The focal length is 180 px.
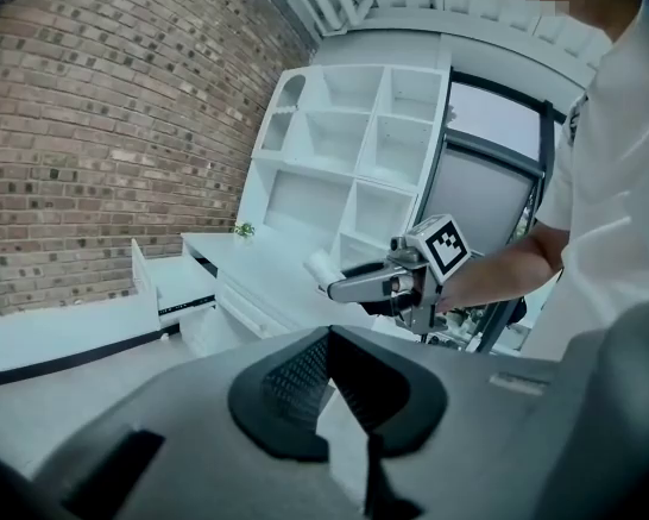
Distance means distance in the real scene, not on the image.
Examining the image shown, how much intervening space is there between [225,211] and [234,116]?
641mm

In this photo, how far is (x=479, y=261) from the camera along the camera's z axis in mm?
220

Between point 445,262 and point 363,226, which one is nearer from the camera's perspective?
point 445,262

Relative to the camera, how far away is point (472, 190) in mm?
1042

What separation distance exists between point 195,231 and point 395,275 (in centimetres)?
121.1

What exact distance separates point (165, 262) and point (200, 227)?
35.0cm

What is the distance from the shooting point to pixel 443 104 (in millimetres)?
530

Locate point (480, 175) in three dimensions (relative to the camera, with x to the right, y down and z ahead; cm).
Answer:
(116.5, -59.6, 99.2)

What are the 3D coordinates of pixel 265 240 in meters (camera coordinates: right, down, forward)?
(-0.400, -0.126, 1.176)

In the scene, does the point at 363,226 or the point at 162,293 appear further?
the point at 363,226

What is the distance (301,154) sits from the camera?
3.129ft

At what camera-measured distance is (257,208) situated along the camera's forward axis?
1.211 metres

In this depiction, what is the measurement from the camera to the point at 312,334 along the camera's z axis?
10.1cm

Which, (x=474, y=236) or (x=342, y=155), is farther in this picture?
(x=474, y=236)

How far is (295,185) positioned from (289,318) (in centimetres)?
96.3

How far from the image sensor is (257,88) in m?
0.848

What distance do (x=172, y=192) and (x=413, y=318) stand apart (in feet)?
3.855

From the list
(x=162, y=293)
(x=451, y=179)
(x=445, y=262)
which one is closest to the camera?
(x=445, y=262)

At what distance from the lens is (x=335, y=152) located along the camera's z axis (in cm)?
99.8

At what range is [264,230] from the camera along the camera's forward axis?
1.294 metres

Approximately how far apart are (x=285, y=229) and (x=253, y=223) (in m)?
0.241

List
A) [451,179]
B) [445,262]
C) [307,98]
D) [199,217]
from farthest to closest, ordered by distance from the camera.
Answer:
[451,179] → [199,217] → [307,98] → [445,262]

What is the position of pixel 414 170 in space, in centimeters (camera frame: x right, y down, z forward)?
(48.4, -46.9, 83.1)
